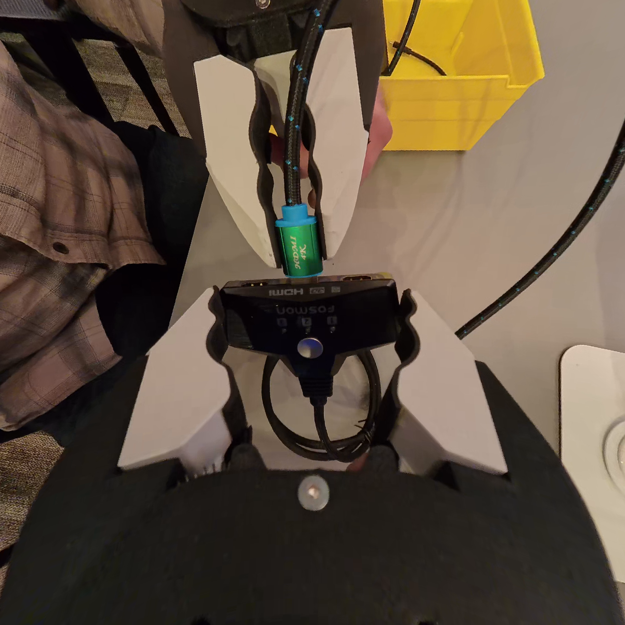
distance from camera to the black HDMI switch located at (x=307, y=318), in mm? roughly 132 millimetres
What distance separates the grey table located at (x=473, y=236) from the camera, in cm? roughly 33.6 centimetres
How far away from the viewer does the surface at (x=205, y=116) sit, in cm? roughly 11.5 centimetres
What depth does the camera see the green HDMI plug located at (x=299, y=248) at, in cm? roughly 12.0 centimetres
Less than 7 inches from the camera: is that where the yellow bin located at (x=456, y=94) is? nope
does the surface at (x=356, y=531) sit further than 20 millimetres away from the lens yep
